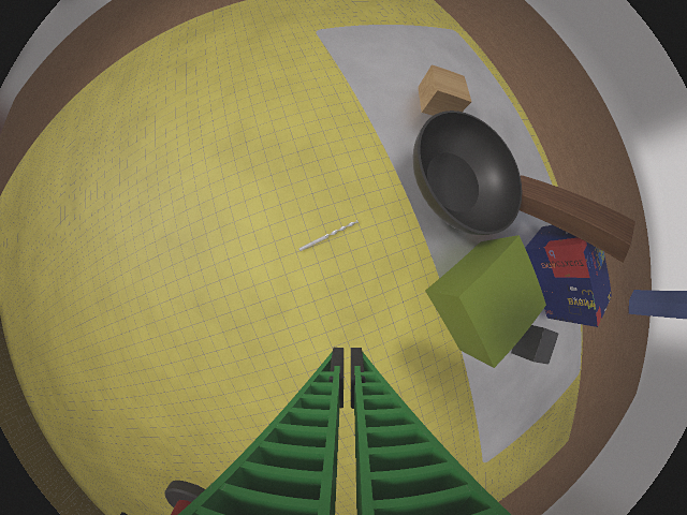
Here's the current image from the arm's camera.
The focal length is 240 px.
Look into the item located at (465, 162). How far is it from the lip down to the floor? Approx. 0.037 m.
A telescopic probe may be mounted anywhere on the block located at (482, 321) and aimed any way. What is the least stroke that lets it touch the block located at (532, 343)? Approx. 0.037 m.
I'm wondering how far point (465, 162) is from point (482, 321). Approx. 0.155 m.
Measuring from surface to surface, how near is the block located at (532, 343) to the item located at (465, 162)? Approx. 0.118 m.
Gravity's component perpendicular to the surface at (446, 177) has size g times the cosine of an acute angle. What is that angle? Approx. 0 degrees.
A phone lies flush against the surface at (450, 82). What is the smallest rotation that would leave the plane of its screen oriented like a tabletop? Approx. 0 degrees.
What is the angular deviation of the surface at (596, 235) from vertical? Approx. 0 degrees.
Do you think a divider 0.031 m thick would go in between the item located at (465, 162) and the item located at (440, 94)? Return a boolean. False
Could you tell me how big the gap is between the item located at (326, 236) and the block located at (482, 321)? Approx. 0.082 m.
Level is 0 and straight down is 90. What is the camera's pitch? Approx. 83 degrees.
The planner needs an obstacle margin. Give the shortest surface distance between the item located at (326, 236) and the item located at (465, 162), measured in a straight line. Approx. 0.056 m.
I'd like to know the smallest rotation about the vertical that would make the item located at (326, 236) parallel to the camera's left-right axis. Approx. 27 degrees.
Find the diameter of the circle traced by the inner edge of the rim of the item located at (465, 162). Approx. 0.108 m.
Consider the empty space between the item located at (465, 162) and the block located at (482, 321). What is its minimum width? Approx. 0.008 m.
